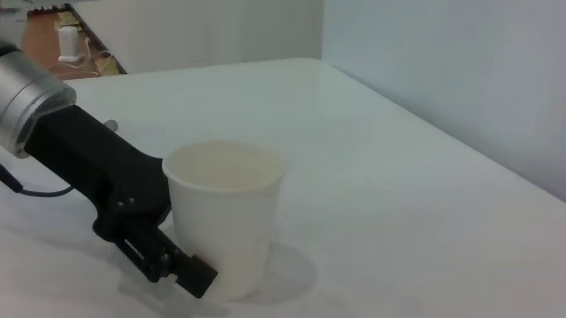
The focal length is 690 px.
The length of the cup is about 92 mm.
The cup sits 371 mm from the camera.
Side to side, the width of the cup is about 57 mm.
